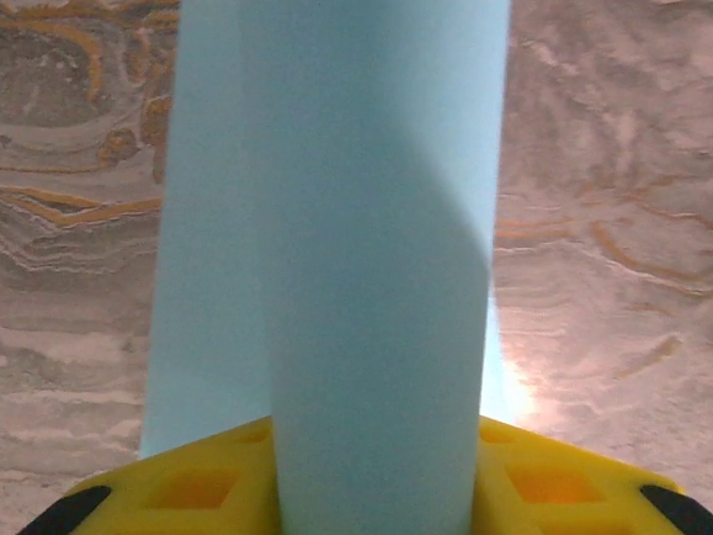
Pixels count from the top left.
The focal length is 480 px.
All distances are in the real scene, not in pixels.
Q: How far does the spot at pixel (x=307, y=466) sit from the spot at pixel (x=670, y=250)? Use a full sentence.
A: The real-world distance between the spot at pixel (x=670, y=250) and the spot at pixel (x=307, y=466) is approximately 0.14 m.
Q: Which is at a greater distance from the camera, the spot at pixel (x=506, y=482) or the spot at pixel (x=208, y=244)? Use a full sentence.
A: From the camera's viewpoint, the farther of the spot at pixel (x=506, y=482) and the spot at pixel (x=208, y=244) is the spot at pixel (x=208, y=244).
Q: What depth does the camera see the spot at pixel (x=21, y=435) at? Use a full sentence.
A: Looking through the camera, the spot at pixel (x=21, y=435) is about 0.12 m away.
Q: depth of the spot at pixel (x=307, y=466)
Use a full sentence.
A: In camera coordinates, the spot at pixel (x=307, y=466) has a depth of 0.05 m.
